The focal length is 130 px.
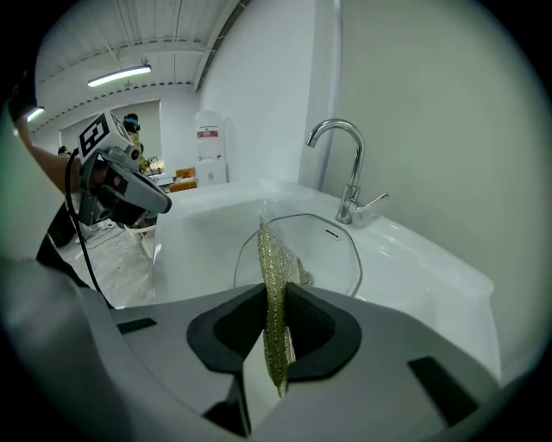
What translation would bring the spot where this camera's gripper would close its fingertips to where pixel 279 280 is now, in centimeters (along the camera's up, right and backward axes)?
(0.3, 1.0, 0.5)

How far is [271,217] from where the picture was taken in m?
0.53

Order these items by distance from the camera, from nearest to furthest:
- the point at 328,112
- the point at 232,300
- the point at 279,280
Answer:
the point at 232,300, the point at 279,280, the point at 328,112

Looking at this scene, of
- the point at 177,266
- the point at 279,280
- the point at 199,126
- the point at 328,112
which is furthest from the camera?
the point at 199,126

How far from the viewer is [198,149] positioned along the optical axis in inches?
44.29

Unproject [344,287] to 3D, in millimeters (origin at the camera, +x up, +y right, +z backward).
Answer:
(-188, 191, -319)

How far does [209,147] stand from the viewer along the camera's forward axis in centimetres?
113.0

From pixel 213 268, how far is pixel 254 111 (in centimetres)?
89.3

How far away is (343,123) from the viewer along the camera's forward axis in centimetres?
23.8

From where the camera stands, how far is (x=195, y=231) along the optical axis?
1.161ft

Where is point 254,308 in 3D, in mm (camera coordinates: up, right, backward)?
(-62, -15, -81)

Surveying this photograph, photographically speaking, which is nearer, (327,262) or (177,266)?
(177,266)

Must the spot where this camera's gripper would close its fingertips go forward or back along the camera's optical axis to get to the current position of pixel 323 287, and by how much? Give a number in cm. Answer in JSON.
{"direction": "forward", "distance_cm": 22.3}

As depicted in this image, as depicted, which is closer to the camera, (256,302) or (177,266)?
(256,302)

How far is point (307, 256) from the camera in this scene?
1.352 ft

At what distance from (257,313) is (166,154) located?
15.384ft

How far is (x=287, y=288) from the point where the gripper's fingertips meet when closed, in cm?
1.9

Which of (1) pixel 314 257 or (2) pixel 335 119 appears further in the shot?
(1) pixel 314 257

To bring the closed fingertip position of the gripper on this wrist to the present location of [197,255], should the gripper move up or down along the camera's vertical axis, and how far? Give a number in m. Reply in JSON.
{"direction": "down", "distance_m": 0.043}

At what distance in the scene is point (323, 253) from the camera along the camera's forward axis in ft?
1.22

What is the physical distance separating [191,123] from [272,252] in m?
4.64

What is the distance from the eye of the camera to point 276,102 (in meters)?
0.52

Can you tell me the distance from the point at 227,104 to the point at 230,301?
161.2 cm

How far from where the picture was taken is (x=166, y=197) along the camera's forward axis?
157mm

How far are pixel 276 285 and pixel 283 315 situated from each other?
0.083 ft

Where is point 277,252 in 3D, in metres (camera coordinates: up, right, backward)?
(-0.030, 0.001, -0.116)

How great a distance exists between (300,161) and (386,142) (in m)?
0.34
